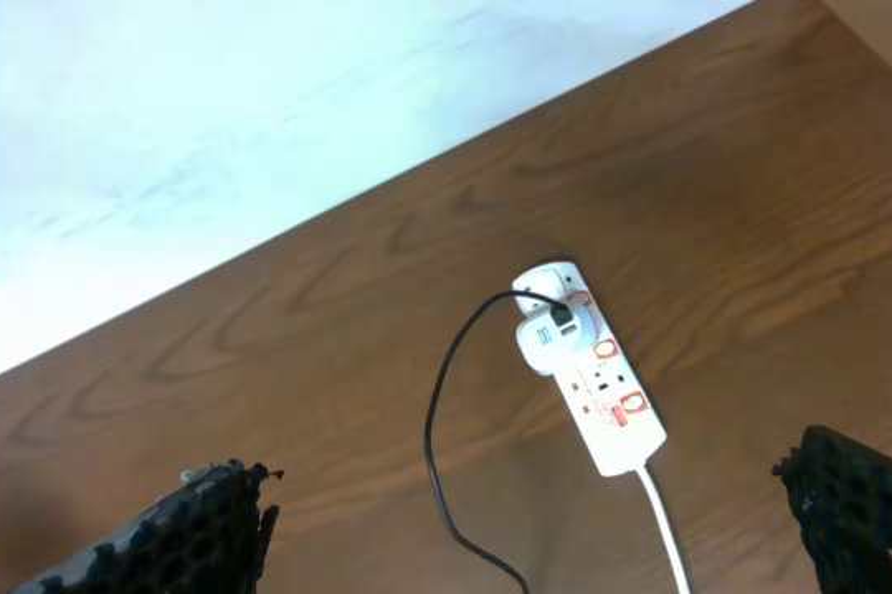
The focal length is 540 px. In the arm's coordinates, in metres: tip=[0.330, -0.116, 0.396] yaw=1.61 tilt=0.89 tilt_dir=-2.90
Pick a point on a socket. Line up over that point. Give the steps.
Socket: at (595, 378)
Going straight down, the gripper lands at: (618, 534)
Gap right in the image ≈ -0.009 m
Gap up in the image ≈ 0.130 m
Image right, in the arm's axes = (cos(yaw), sin(yaw)) = (cos(1.61), sin(1.61)) = (-0.039, 0.999)
Image up, in the arm's axes = (-sin(yaw), cos(yaw)) = (-0.999, -0.039)
Move = gap right · image right + gap up · image up = -0.009 · (-0.039, 0.999) + 0.130 · (-0.999, -0.039) = (-0.130, -0.014) m
Target = tip + move = (0.330, -0.116) + (-0.130, -0.014) = (0.200, -0.130) m
Length of the move = √((-0.130)² + (-0.014)²) = 0.131 m
Lined up already (within 0.02 m)? 0.131 ≥ 0.02, so no
